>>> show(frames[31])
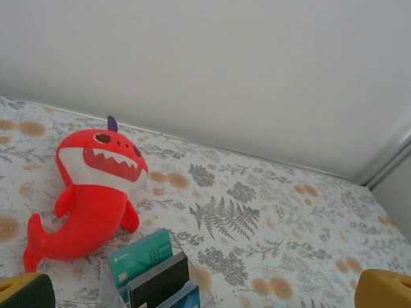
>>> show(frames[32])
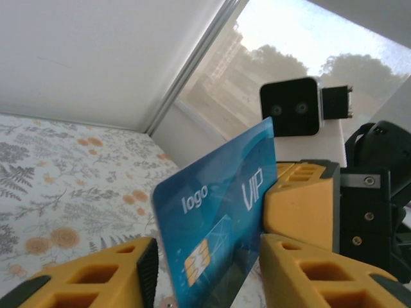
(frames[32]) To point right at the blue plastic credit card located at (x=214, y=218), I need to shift 0.1 inches right and 0.7 inches up.
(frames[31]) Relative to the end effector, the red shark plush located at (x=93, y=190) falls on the left.
